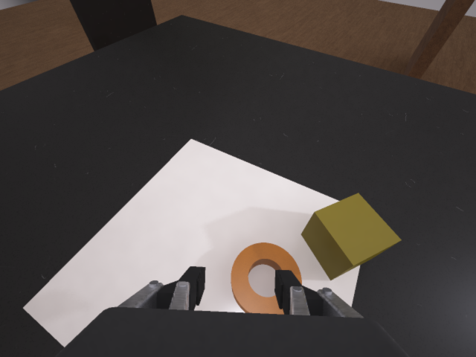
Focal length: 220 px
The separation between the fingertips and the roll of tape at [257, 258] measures 6.5 centimeters.
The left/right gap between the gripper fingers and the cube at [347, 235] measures 9.0 centimeters to the right.
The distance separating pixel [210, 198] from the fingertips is 13.5 centimeters.
